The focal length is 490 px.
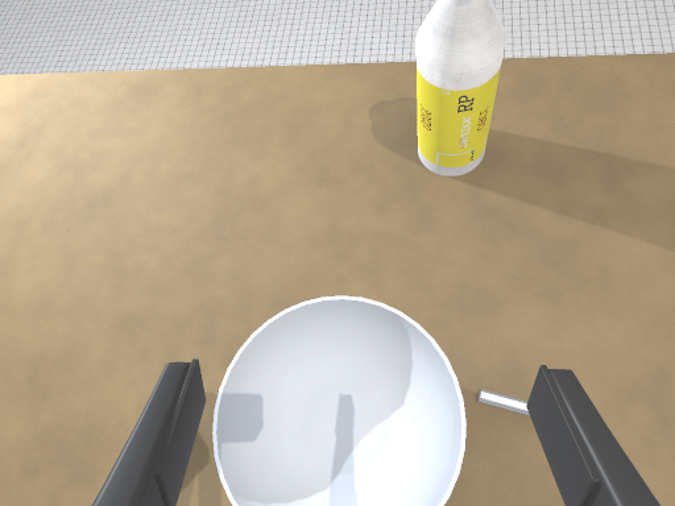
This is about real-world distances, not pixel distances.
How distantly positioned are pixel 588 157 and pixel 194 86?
43.2 cm

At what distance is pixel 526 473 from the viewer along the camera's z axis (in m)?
0.365

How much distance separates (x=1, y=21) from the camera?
187.5 cm

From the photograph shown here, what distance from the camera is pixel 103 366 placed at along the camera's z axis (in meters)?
0.453

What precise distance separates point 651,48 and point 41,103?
1.492 meters

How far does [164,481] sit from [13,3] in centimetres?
240.0

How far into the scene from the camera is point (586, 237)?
1.413ft

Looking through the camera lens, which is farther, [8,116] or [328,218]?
[8,116]

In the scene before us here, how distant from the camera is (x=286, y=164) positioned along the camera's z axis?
51.3 centimetres

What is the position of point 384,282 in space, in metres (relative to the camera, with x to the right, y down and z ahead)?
(0.042, 0.027, 0.443)

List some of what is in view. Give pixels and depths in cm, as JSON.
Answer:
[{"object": "bottle", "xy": [456, 83], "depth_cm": 36.4}, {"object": "bowl", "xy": [339, 411], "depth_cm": 40.0}]

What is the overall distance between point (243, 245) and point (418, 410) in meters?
0.224

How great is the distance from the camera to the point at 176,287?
474 millimetres

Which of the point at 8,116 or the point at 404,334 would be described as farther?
the point at 8,116

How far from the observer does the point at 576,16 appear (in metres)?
1.449

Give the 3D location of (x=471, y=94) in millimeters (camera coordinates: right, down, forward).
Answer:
(101, -120, 374)

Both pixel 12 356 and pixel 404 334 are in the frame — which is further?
pixel 12 356

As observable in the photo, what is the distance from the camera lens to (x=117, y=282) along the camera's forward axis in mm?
487
